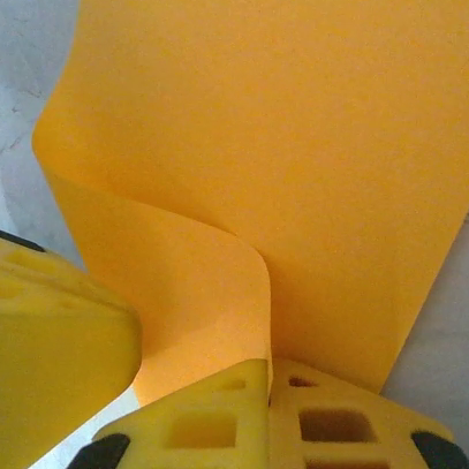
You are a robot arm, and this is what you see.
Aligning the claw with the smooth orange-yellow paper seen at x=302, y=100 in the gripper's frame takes 0.5 cm right and 5.6 cm up.
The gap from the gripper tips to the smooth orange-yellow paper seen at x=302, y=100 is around 5.7 cm.
